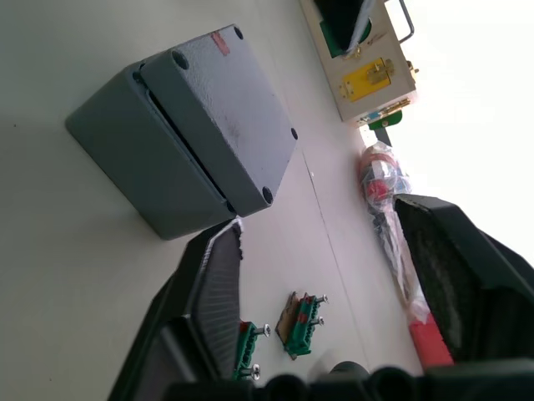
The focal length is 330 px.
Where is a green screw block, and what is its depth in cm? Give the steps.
Position in the image: (299, 342)
Edge pixels: (294, 357), (315, 297)
Size in pixels = √((315 − 294)² + (357 − 297)²) = 64 px
True size ≈ 4.3 cm
Depth = focal length × true size / size in pixels = 330 × 4.3 / 64 = 22.2 cm
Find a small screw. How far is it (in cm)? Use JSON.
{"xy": [253, 372], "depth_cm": 15.3}
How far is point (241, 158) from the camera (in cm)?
12.5
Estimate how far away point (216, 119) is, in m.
0.118
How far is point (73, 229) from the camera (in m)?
0.105
